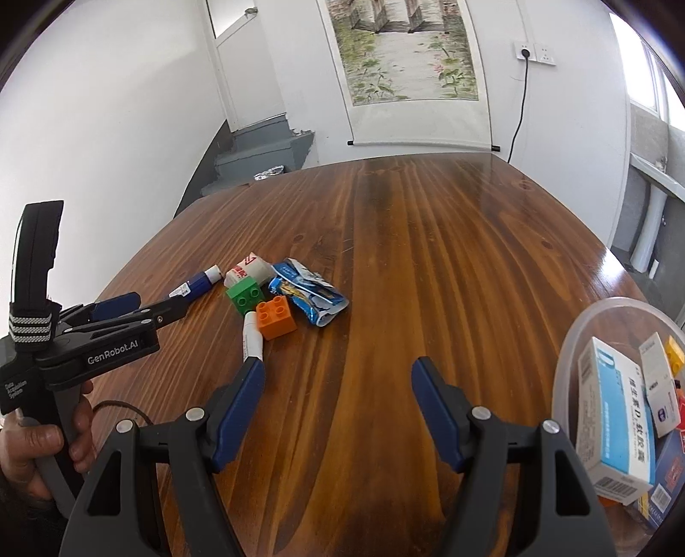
Operator: Pick the farther one: pixel <150, 181> or pixel <183, 330>. Tell me briefly.
Robot: Seen from the camera, of pixel <150, 181> and pixel <183, 330> the further one is pixel <150, 181>.
Operator: From the camera, how far is pixel <364, 343> in cm? Tell me briefly.
Robot: The camera is separated from pixel <364, 343> by 21.3 centimetres.
Operator: does pixel <310, 95> sit further than 300 centimetres away from the lens
Robot: Nope
Operator: Can you tell how far pixel <483, 121> is from the camera in cm? Tell me briefly.
Robot: From the viewpoint of this photo, pixel <483, 121> is 80.8 centimetres away.
Operator: what is distance between pixel <487, 120> and pixel <388, 394>
Give it in cm. Tell me briefly.
Robot: The real-world distance between pixel <487, 120> and pixel <388, 394> is approximately 116.7 centimetres.
Operator: what's the real distance pixel <483, 121> to pixel <364, 343>
Give it in cm. Tell me briefly.
Robot: The distance from pixel <483, 121> to pixel <364, 343> is 113.6 centimetres.
Operator: please estimate depth for pixel <388, 394>
Give it in cm. Tell me briefly.
Robot: Measured from the camera, pixel <388, 394> is 17.4 centimetres away.
